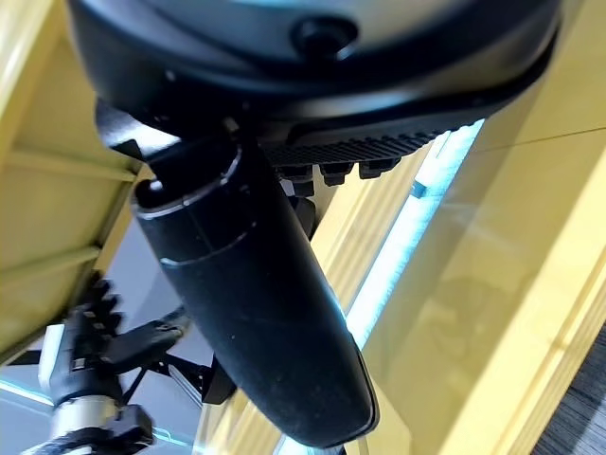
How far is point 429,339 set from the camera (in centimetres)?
64.0

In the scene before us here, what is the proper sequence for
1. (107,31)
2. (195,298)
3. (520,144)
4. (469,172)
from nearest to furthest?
1. (107,31)
2. (195,298)
3. (520,144)
4. (469,172)

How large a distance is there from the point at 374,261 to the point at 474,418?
0.370 meters

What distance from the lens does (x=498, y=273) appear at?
56.1 centimetres

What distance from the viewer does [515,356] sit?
470 mm

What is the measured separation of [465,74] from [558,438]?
0.721 meters

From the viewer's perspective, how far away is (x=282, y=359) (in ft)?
0.253

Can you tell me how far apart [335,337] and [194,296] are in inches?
1.61

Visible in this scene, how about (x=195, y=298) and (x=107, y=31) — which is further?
(x=195, y=298)

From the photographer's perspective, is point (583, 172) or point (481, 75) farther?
point (583, 172)

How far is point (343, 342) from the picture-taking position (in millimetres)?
84

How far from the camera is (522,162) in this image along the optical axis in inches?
24.47

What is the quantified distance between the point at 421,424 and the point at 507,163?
0.594m

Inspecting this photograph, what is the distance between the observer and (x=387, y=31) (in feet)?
0.155

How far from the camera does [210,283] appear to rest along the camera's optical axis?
2.60 inches

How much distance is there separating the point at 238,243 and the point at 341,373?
0.168ft

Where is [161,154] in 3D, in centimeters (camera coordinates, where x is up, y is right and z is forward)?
(1.6, -2.7, 5.6)

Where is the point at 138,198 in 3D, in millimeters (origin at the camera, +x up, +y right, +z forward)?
(8, -34, 60)

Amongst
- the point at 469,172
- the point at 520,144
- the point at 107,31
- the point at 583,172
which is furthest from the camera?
the point at 469,172

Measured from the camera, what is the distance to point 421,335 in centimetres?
66.7

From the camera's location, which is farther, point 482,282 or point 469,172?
point 469,172

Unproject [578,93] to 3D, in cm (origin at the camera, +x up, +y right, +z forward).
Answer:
(28.8, 55.2, 56.4)

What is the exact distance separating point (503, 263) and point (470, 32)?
634mm
